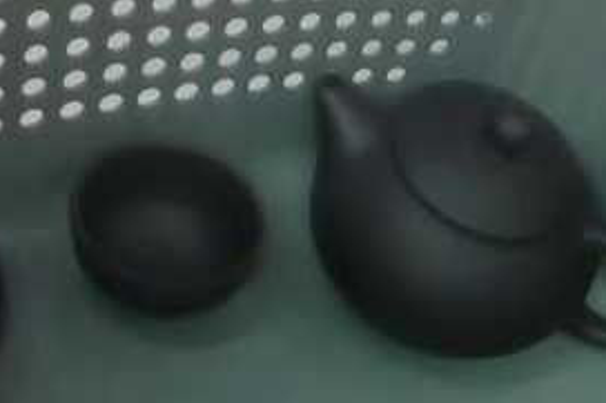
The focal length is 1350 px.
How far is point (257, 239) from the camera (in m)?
0.339
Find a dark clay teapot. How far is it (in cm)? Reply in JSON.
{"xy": [464, 234], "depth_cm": 32.7}
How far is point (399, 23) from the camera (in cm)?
35.1
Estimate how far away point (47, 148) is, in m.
0.331
